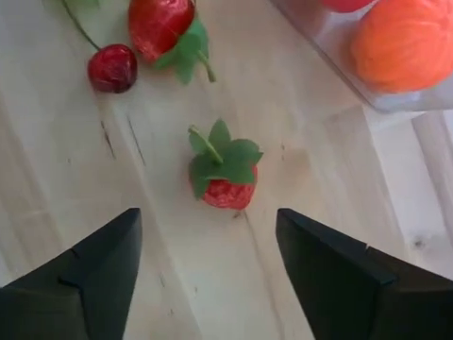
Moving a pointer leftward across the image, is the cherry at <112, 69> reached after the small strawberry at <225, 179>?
yes
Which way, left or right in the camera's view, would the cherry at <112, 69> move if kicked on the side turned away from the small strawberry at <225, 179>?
right
